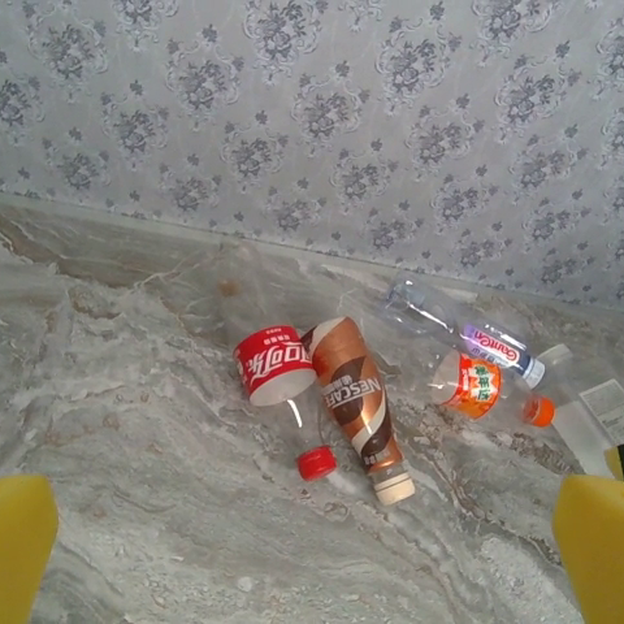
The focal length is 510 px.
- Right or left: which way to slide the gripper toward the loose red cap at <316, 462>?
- right
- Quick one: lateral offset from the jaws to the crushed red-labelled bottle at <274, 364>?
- 2 cm left
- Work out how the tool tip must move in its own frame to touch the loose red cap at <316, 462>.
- 1 cm right, 21 cm down, 24 cm forward
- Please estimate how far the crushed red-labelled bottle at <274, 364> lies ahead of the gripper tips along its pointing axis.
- approximately 30 cm
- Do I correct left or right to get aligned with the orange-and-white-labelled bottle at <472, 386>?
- right
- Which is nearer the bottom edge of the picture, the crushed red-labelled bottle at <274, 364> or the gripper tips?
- the gripper tips
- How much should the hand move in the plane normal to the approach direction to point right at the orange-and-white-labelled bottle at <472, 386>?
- 16 cm right, 19 cm down
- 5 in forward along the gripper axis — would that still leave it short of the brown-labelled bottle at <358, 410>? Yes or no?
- yes
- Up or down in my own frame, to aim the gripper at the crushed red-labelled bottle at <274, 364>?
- down
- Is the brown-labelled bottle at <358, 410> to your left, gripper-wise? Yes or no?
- no
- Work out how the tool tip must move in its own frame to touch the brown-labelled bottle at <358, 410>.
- 5 cm right, 19 cm down, 29 cm forward
